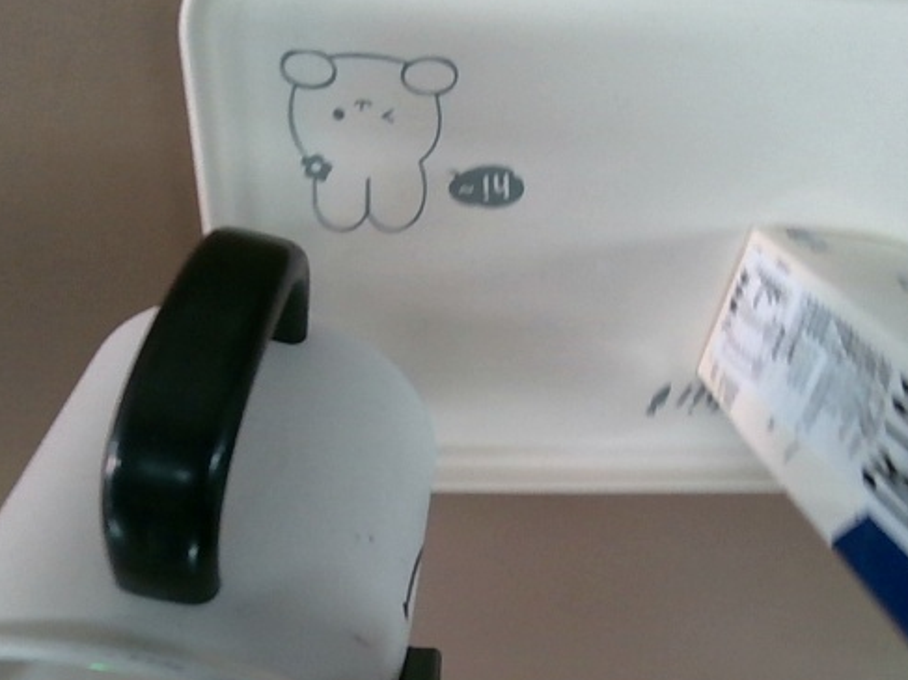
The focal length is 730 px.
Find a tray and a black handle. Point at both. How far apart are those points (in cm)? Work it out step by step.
Tray: at (522, 163), depth ~ 26.3 cm
Black handle: at (239, 293), depth ~ 11.3 cm
Gap across the image ~ 9.7 cm
Depth gap = 26.3 - 11.3 = 15.0 cm
Distance = sqrt(gap across the image**2 + depth gap**2) = sqrt(9.7**2 + 15.0**2) = 17.9 cm
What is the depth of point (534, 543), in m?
0.380
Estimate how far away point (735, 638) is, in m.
0.441
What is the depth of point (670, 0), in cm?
23.5
